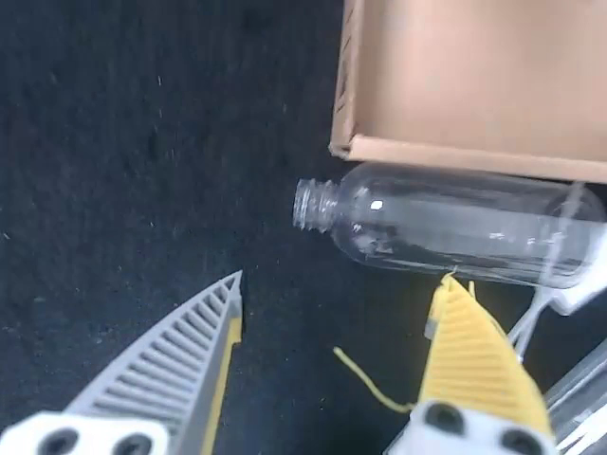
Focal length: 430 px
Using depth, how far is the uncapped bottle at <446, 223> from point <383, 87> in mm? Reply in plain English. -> Roughly 63 mm.
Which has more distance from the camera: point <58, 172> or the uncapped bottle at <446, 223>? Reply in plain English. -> It would be point <58, 172>.
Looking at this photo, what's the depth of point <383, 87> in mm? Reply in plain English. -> 178 mm or so.
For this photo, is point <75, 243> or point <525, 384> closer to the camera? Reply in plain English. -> Looks like point <525, 384>.
